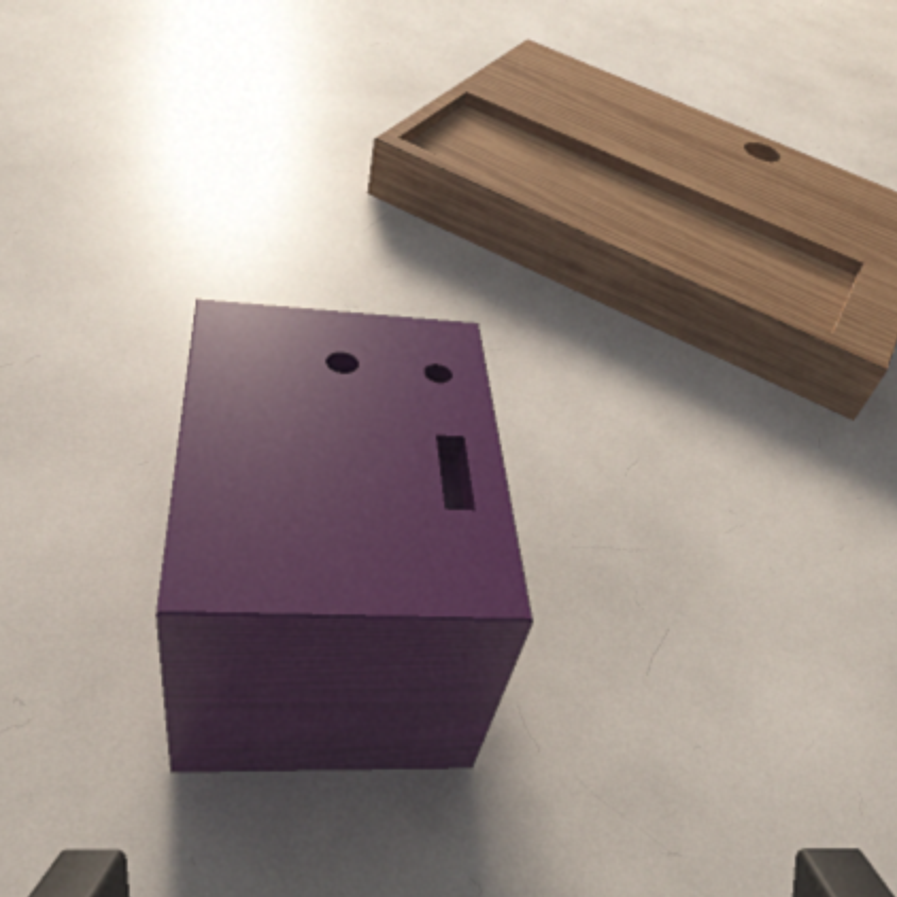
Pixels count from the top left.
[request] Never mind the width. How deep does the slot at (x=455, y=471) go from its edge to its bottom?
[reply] ~7 mm.
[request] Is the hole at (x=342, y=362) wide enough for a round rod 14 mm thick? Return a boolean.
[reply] False
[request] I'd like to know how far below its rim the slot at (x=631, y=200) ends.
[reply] ~5 mm.
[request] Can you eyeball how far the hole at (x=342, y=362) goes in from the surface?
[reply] ~4 mm.
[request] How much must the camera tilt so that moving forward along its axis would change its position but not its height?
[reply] ~44°.
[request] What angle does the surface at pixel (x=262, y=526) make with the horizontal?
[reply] ~0°.
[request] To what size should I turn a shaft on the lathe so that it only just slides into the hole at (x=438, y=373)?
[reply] ~6 mm.
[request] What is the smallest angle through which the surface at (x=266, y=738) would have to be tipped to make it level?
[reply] ~90°.
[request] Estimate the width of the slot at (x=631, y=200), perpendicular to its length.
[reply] ~51 mm.
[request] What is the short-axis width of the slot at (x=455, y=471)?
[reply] ~6 mm.
